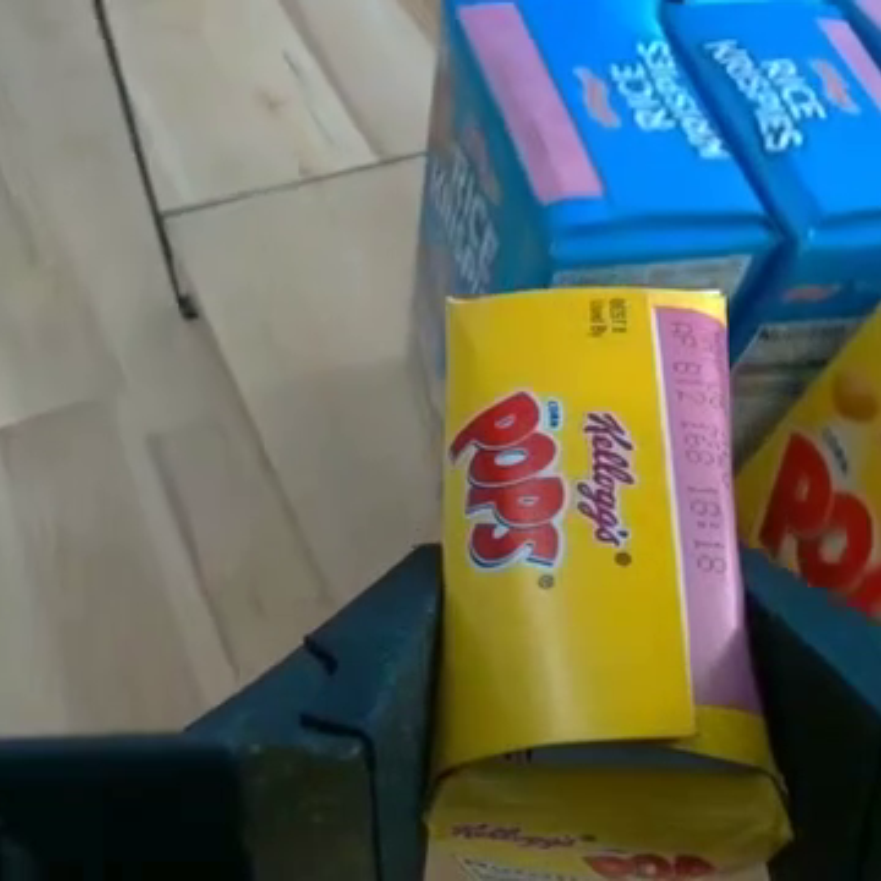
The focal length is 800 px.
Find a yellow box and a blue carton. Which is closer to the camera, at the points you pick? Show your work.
Yellow box: pixel (605, 774), depth ≈ 8.2 cm
Blue carton: pixel (588, 192), depth ≈ 12.9 cm
Comparison: 8.2 < 12.9
Closer to the camera: yellow box
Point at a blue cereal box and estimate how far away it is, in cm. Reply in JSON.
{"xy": [845, 167], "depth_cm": 14.1}
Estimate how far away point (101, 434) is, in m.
0.276
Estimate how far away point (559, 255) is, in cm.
12.7
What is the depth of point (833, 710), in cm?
7.2
